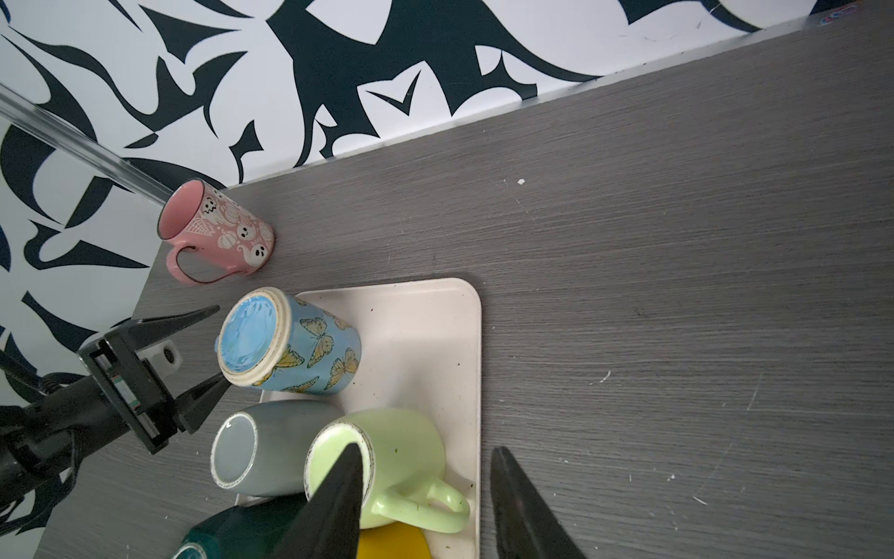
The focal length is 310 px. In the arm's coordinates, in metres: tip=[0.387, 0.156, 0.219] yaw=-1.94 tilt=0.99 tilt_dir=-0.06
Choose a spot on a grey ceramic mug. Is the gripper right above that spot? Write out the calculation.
Grey ceramic mug: pixel (265, 437)
Spot straight below the gripper: (534, 454)
Gap right in the picture ≈ -0.195 m
Gap up in the picture ≈ 0.010 m
Picture right, in the arm's axes = (cos(yaw), sin(yaw)) = (cos(-1.94), sin(-1.94)) = (-0.361, -0.933)
Picture up, in the arm's axes = (-sin(yaw), cos(yaw)) = (0.933, -0.361)
Move = gap right * picture right + gap up * picture up = -0.195 * (-0.361, -0.933) + 0.010 * (0.933, -0.361) = (0.080, 0.178) m
Target = tip + move = (0.387, 0.156) + (0.080, 0.178) = (0.467, 0.334) m
Distance to move = sqrt(0.080^2 + 0.178^2) = 0.195 m
Lined up (within 0.02 m)? 0.195 >= 0.02, so no
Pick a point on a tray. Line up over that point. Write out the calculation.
Tray: pixel (417, 321)
Spot straight below the gripper: (534, 454)
Gap right in the picture ≈ -0.107 m
Gap up in the picture ≈ 0.122 m
Picture right, in the arm's axes = (cos(yaw), sin(yaw)) = (cos(-1.94), sin(-1.94)) = (-0.361, -0.933)
Picture up, in the arm's axes = (-sin(yaw), cos(yaw)) = (0.933, -0.361)
Move = gap right * picture right + gap up * picture up = -0.107 * (-0.361, -0.933) + 0.122 * (0.933, -0.361) = (0.152, 0.056) m
Target = tip + move = (0.387, 0.156) + (0.152, 0.056) = (0.539, 0.212) m
Distance to move = sqrt(0.152^2 + 0.056^2) = 0.162 m
Already lined up (within 0.02 m)? 0.162 >= 0.02, so no
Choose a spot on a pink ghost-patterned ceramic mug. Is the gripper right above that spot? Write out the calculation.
Pink ghost-patterned ceramic mug: pixel (206, 224)
Spot straight below the gripper: (534, 454)
Gap right in the picture ≈ -0.352 m
Gap up in the picture ≈ 0.239 m
Picture right, in the arm's axes = (cos(yaw), sin(yaw)) = (cos(-1.94), sin(-1.94)) = (-0.361, -0.933)
Picture up, in the arm's axes = (-sin(yaw), cos(yaw)) = (0.933, -0.361)
Move = gap right * picture right + gap up * picture up = -0.352 * (-0.361, -0.933) + 0.239 * (0.933, -0.361) = (0.350, 0.242) m
Target = tip + move = (0.387, 0.156) + (0.350, 0.242) = (0.737, 0.398) m
Distance to move = sqrt(0.350^2 + 0.242^2) = 0.426 m
Lined up (within 0.02 m)? 0.426 >= 0.02, so no
